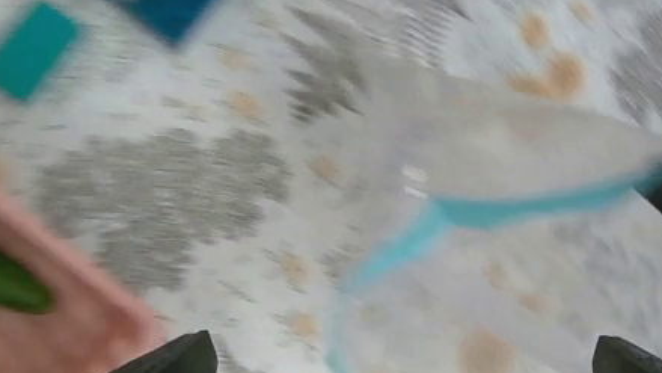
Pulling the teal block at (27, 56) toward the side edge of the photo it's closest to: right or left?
left

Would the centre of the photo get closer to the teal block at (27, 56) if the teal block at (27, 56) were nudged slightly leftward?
no

